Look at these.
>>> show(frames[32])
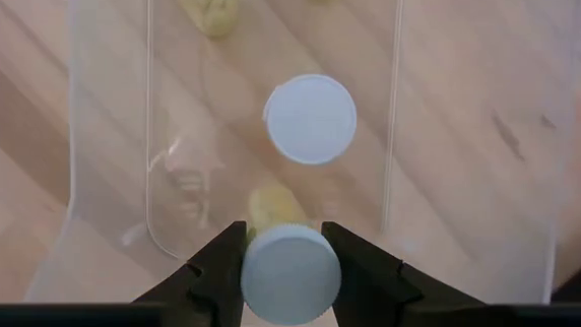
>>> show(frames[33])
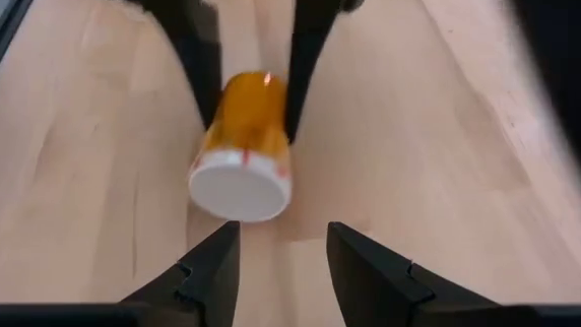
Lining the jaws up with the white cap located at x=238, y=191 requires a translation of 0.7 in left and 0.1 in up.
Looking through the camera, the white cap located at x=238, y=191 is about 5.3 in away.
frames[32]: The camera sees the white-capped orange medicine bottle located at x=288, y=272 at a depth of 3.2 in.
